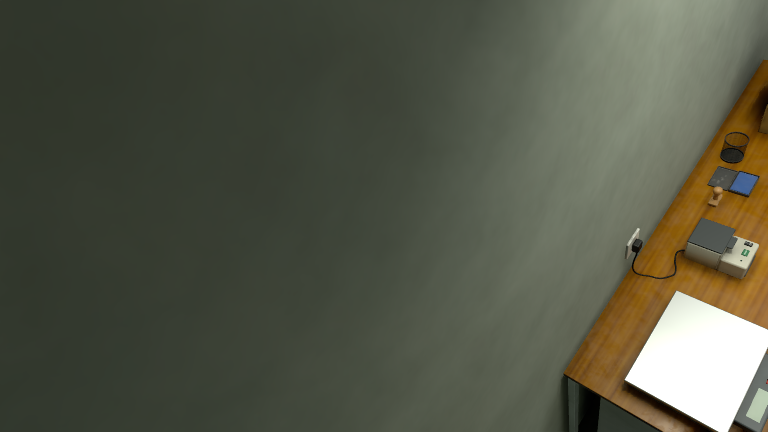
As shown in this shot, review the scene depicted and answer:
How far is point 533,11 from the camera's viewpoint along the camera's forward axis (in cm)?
74.5

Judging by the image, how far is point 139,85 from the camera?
37.8 cm

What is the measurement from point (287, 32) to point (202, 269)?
22.8cm

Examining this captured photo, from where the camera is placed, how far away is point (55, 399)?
42.2 cm

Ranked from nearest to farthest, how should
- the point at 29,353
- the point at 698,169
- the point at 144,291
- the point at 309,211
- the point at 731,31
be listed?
the point at 29,353, the point at 144,291, the point at 309,211, the point at 731,31, the point at 698,169

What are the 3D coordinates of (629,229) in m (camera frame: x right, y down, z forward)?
(0.799, 0.044, 1.695)

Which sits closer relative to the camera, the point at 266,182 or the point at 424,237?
the point at 266,182

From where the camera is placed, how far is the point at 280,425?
666mm

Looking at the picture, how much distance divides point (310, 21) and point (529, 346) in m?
1.12

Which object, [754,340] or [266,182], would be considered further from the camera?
[754,340]

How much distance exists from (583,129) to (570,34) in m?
0.26

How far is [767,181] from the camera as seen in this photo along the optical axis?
78.09 inches

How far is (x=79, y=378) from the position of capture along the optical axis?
43.1cm

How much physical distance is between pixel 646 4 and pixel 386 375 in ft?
2.94

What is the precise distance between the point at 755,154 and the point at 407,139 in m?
2.05

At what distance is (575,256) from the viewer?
4.450ft

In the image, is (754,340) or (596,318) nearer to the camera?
(754,340)

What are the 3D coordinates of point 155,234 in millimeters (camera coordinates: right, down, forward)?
(-190, 15, 433)

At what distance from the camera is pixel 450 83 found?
2.170 feet

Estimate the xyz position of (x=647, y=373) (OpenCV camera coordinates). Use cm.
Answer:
(81.7, 48.8, 161.3)

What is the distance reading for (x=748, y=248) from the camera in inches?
69.31

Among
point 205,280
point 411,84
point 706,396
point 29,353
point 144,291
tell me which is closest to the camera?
point 29,353

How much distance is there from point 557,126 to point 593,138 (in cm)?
21.2
